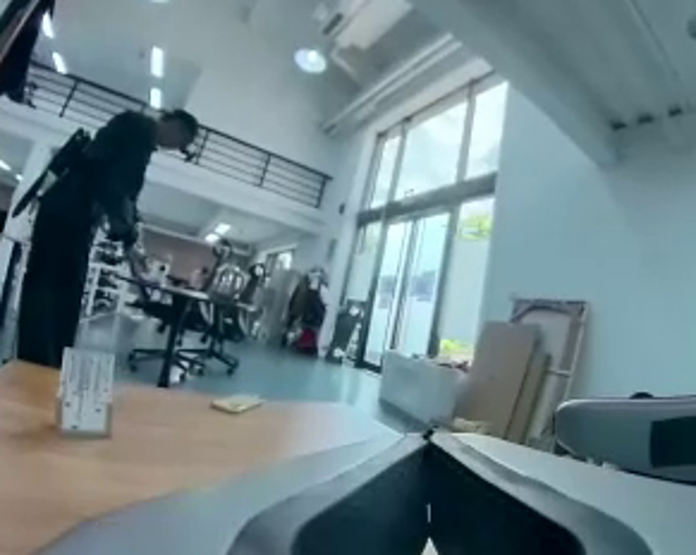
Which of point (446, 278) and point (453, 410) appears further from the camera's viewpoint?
point (446, 278)

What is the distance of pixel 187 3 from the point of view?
4.932 m

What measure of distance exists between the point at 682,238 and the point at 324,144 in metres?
6.049

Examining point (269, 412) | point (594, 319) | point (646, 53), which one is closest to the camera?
point (269, 412)

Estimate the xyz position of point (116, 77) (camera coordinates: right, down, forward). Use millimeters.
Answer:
(-3829, -3074, 5001)

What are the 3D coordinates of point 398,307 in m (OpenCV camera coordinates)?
(0.643, 0.394, 4.654)

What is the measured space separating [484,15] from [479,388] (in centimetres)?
270.7

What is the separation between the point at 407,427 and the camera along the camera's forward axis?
2.716m

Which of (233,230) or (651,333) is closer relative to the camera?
(651,333)

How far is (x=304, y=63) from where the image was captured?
5.489 metres

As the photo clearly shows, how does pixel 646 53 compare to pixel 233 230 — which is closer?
pixel 646 53

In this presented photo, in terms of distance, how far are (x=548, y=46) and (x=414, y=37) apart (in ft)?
10.465

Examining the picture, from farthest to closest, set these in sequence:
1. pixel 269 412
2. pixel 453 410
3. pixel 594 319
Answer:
pixel 453 410, pixel 594 319, pixel 269 412

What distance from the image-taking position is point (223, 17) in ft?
17.336

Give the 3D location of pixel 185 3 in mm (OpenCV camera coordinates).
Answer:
(-2840, -4363, 4919)

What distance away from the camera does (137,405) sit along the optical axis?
2.609 ft

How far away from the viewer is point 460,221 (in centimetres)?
412.6

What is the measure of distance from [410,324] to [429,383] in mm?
1523

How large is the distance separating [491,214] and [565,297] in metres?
1.450

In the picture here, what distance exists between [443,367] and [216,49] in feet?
19.868

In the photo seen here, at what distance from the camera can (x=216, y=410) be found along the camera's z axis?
91.2cm

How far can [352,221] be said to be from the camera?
5969mm

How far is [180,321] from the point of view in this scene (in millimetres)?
2021
